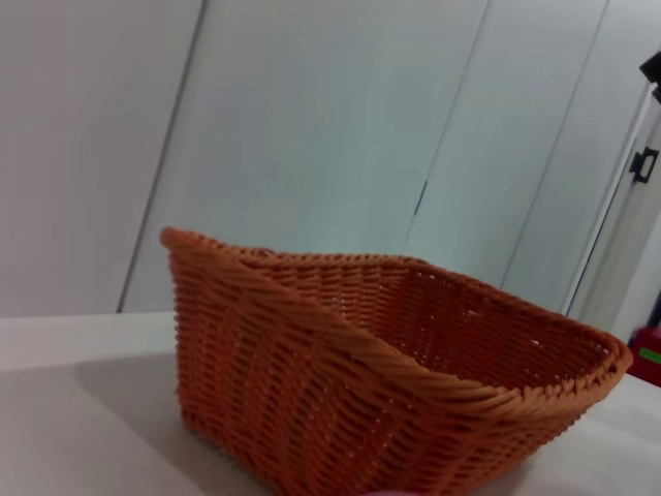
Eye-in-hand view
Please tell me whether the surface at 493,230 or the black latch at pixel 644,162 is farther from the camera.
Probably the black latch at pixel 644,162.
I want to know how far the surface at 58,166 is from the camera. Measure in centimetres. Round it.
It's roughly 44 cm from the lens.
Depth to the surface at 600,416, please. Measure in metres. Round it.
Around 0.67 m.
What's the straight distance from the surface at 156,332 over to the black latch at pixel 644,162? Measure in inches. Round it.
Estimated: 92 in.
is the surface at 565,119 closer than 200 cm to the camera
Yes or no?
Yes.
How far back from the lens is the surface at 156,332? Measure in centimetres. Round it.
The camera is 52 cm from the surface at 156,332.
